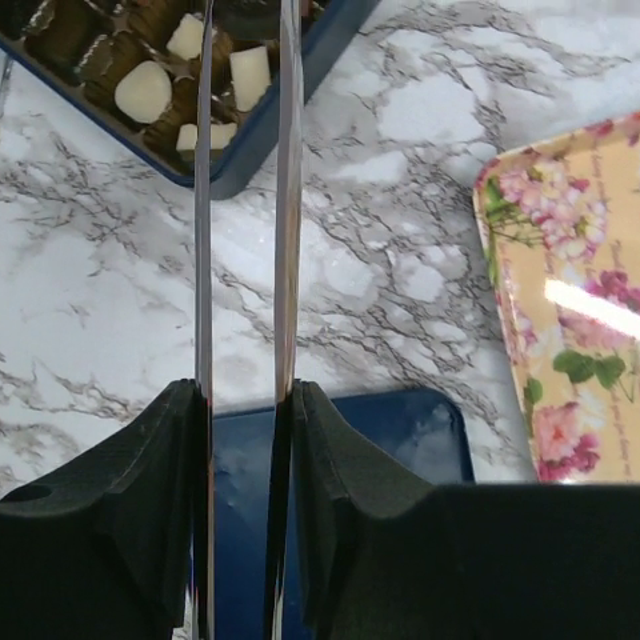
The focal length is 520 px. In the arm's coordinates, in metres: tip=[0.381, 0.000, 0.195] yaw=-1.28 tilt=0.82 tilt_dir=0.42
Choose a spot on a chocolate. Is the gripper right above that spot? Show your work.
Chocolate: pixel (143, 91)
Where the gripper would land: (299, 339)
Offset right in the image ≈ -0.088 m
Offset up in the image ≈ 0.145 m
Image right, in the arm's axes = (cos(yaw), sin(yaw)) = (cos(-1.28), sin(-1.28)) = (0.287, -0.958)
Image up, in the arm's axes = (-sin(yaw), cos(yaw)) = (0.958, 0.287)
Move = offset right · image right + offset up · image up = -0.088 · (0.287, -0.958) + 0.145 · (0.958, 0.287) = (0.114, 0.126) m
New position = tip + move = (0.381, 0.000) + (0.114, 0.126) = (0.495, 0.126) m
Length of the move = √(0.114² + 0.126²) = 0.170 m
Lined up (within 0.02 m)? 0.170 ≥ 0.02, so no
